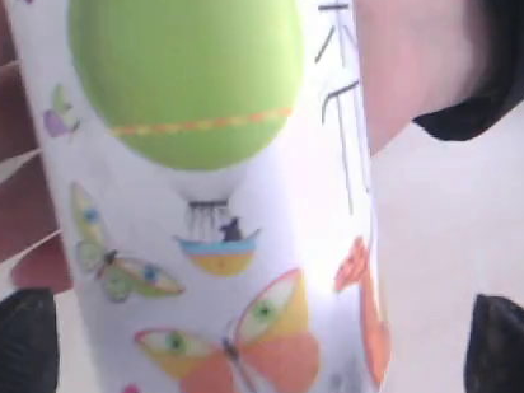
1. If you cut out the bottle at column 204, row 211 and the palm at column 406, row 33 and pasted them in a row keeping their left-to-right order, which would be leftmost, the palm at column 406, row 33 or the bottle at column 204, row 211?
the bottle
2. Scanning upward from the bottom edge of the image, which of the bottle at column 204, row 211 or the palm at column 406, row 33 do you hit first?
the bottle
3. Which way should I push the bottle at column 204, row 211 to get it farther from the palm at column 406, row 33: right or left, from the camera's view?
left
